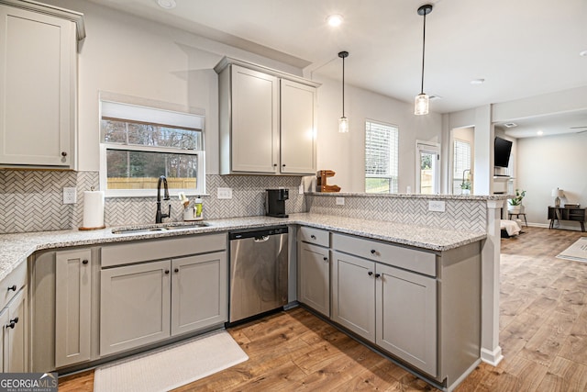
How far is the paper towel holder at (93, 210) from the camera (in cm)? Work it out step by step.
Opposite edges: (92, 190), (91, 230)
Actual size: about 32.8 cm
Size in pixels = sqrt((92 - 91)^2 + (230 - 190)^2) = 40 px
Focal length: about 280 px
Distance = focal length * actual size / size in pixels = 280 * 32.8 / 40 = 229.6 cm
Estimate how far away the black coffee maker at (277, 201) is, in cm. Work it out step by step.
Opposite edges: (277, 188), (277, 217)
Actual size: about 33.7 cm
Size in pixels = 217 - 188 = 29 px
Distance = focal length * actual size / size in pixels = 280 * 33.7 / 29 = 325.4 cm
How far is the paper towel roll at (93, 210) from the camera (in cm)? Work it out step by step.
Opposite edges: (93, 190), (93, 229)
Actual size: about 31.5 cm
Size in pixels = 229 - 190 = 39 px
Distance = focal length * actual size / size in pixels = 280 * 31.5 / 39 = 226.2 cm
